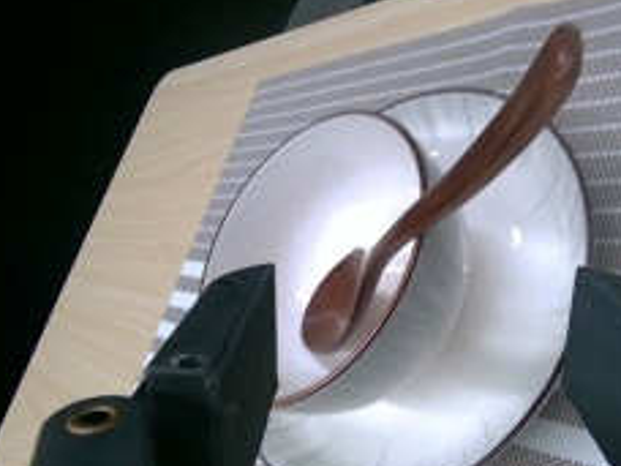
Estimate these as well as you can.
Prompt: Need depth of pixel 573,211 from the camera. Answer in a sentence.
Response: The z-distance from the camera to pixel 573,211 is 20.3 cm.

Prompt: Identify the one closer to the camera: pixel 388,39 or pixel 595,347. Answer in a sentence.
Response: Weighing pixel 388,39 against pixel 595,347 for camera distance, the nearer is pixel 595,347.

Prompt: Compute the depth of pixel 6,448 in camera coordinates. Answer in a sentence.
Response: The distance from the camera to pixel 6,448 is 51.4 cm.

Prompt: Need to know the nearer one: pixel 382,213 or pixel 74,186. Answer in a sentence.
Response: In the depth comparison of pixel 382,213 and pixel 74,186, the closer one is pixel 382,213.

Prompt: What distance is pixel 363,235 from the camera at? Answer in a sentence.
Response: Pixel 363,235 has a depth from the camera of 25.3 cm.

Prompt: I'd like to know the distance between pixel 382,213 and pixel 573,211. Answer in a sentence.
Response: The 3D distance between pixel 382,213 and pixel 573,211 comes to 7.6 cm.

